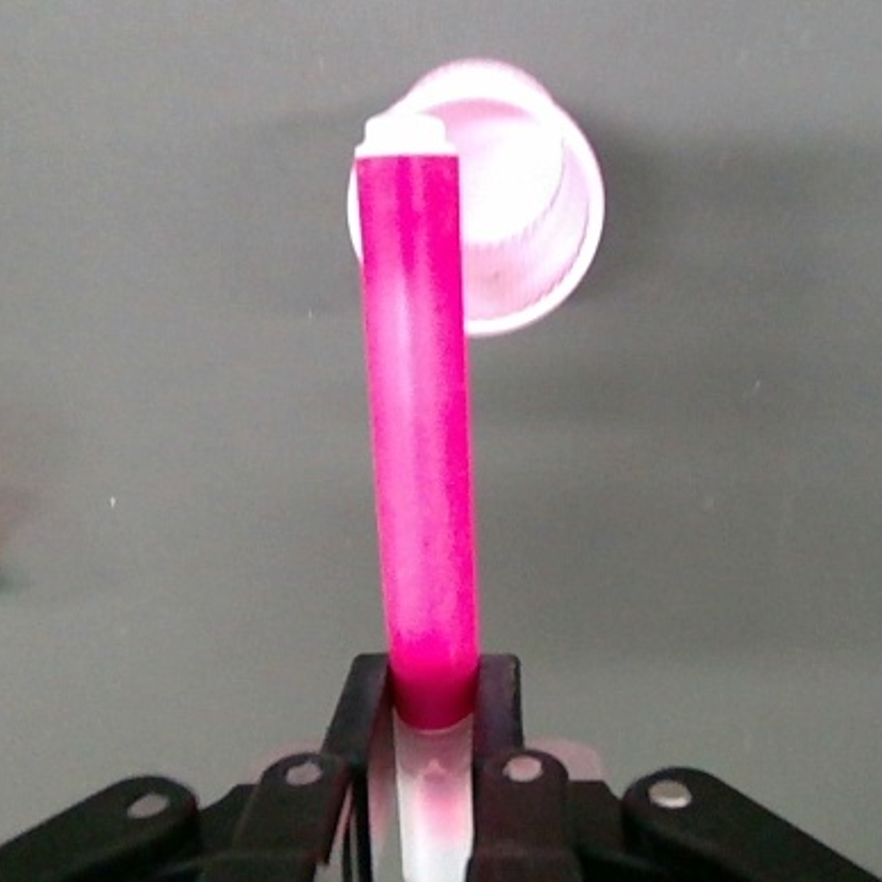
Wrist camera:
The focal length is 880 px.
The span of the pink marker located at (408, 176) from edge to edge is 1.5 centimeters.
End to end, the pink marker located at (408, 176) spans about 9.9 centimeters.
